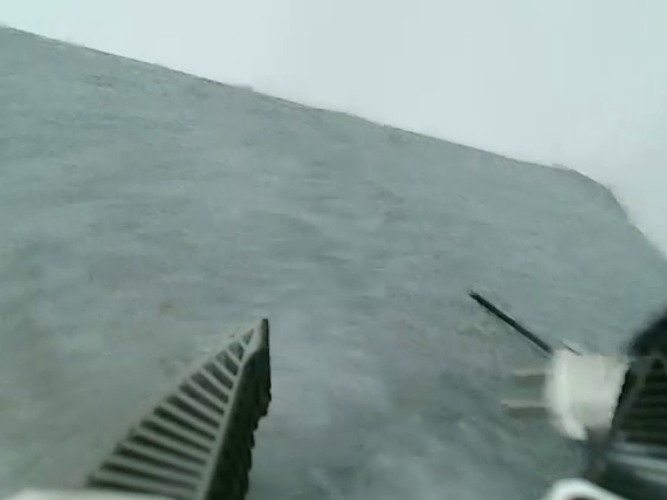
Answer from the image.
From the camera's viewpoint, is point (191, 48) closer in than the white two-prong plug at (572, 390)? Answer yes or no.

No

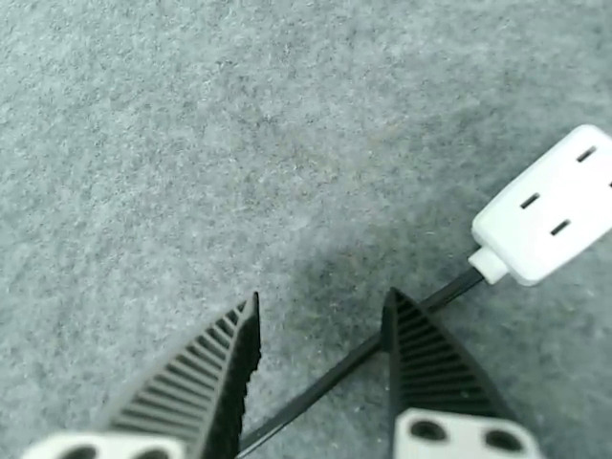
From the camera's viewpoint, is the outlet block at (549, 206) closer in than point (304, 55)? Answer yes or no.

Yes

